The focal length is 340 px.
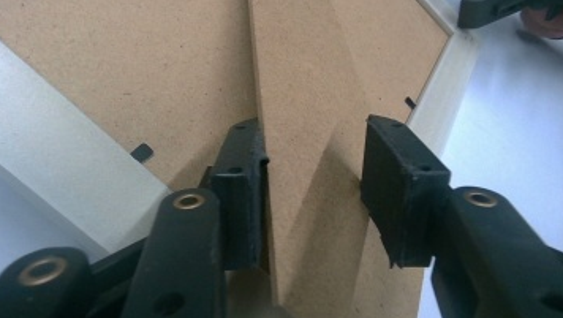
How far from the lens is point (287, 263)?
0.090 meters

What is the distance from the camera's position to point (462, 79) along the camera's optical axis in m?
0.223

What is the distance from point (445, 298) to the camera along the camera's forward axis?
71mm

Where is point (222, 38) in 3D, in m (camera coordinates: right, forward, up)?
(-0.026, 0.150, 0.052)

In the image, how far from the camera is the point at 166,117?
0.120 metres

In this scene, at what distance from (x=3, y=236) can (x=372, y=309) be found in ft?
0.378

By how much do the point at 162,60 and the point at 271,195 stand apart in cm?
7.0

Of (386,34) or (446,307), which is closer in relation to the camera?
(446,307)

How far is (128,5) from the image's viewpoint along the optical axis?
131mm

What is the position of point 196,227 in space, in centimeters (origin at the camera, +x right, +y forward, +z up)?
(-1.6, 6.7, -1.3)

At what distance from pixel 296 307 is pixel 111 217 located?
5.6 cm

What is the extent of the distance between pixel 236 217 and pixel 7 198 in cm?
8.6

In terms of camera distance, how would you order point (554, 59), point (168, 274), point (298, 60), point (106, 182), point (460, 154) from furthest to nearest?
point (554, 59), point (460, 154), point (298, 60), point (106, 182), point (168, 274)

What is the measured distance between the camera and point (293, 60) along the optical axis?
5.41 inches

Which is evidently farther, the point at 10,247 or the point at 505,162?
the point at 505,162

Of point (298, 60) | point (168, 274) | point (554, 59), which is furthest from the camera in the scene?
point (554, 59)

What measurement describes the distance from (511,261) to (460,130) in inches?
6.98

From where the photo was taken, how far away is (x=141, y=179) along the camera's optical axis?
105mm

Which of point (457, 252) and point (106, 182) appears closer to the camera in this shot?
point (457, 252)

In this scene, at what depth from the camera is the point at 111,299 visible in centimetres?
6.1

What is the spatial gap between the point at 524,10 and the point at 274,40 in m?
0.270

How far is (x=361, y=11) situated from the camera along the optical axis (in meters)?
0.203

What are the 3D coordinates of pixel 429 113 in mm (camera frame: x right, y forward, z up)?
(84, 190, 26)
